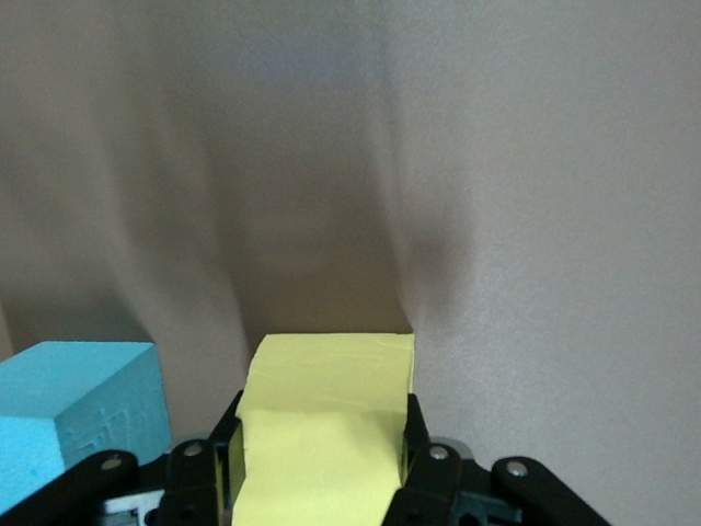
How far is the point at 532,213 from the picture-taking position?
16.5 cm

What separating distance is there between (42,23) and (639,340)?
0.272m

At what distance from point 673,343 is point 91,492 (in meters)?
0.206

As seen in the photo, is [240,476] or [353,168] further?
[353,168]

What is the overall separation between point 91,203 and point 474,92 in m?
0.166

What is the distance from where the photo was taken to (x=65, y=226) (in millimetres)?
188

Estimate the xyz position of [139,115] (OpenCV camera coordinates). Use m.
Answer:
(-0.088, -0.062, 0.172)

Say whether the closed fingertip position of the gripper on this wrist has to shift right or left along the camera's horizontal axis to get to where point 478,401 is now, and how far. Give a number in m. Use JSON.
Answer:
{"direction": "right", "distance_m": 0.065}

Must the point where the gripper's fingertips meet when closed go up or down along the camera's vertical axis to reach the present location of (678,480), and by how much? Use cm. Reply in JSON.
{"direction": "down", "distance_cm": 3.2}

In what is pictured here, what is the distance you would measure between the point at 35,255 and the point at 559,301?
23.2 cm

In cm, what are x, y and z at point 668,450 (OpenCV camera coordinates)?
(13.7, 8.0, 18.4)

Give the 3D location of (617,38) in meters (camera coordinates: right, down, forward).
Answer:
(0.093, -0.080, 0.148)

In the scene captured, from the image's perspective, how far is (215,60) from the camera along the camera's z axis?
0.164 m

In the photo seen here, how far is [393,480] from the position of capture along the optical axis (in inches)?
5.12

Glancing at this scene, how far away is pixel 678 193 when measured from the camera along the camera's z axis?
15.8 cm

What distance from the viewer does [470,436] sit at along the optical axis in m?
0.192

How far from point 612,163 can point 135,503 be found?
0.188m

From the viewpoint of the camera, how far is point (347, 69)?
0.160m

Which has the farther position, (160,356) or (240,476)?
(160,356)

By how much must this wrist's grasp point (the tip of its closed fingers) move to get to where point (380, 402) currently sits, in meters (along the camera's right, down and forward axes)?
(0.019, -0.020, -0.030)

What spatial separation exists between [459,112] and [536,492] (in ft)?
0.416

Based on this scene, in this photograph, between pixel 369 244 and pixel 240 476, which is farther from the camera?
pixel 369 244

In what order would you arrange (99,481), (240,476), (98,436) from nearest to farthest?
(99,481)
(240,476)
(98,436)

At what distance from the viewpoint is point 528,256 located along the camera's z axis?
0.170 meters

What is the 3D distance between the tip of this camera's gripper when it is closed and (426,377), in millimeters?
50

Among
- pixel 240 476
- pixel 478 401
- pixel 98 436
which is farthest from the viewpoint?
pixel 478 401

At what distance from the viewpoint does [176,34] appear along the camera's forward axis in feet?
0.535
